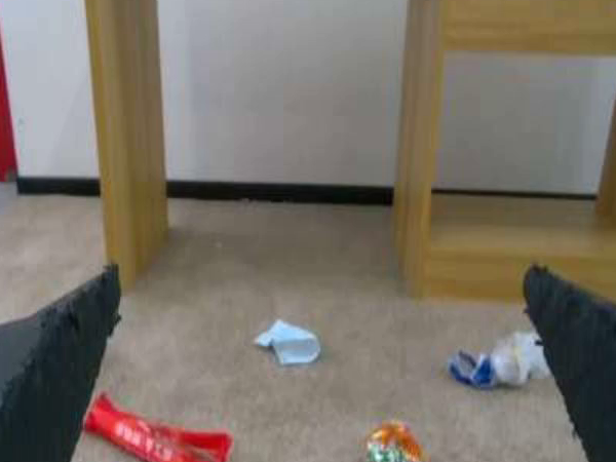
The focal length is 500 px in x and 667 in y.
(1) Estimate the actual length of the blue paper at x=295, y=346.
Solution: 9.8cm.
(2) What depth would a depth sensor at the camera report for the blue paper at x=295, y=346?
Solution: 86.5cm.
